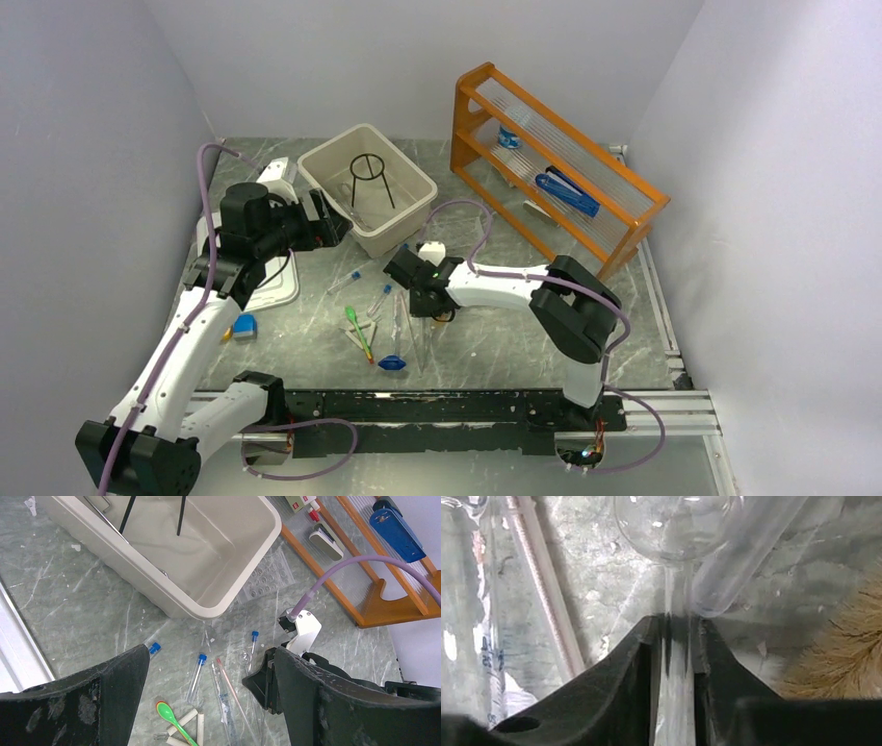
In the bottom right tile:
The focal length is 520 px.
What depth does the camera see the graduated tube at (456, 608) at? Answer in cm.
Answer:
16.4
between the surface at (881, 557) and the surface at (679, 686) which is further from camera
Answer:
surface at (679, 686)
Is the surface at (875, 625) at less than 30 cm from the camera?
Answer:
Yes.
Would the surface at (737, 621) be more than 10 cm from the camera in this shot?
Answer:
Yes.
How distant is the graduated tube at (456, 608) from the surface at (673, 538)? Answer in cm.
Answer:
7.3
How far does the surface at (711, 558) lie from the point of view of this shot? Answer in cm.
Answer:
14.0
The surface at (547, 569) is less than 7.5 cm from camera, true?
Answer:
No.
